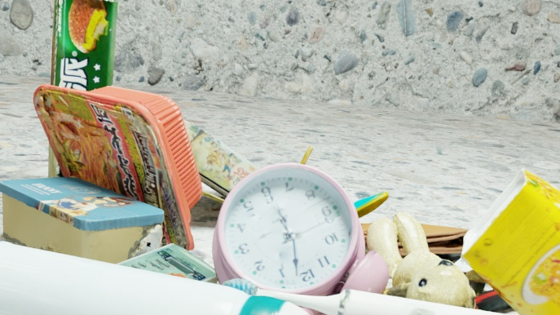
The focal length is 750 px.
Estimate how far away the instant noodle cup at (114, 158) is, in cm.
75.0
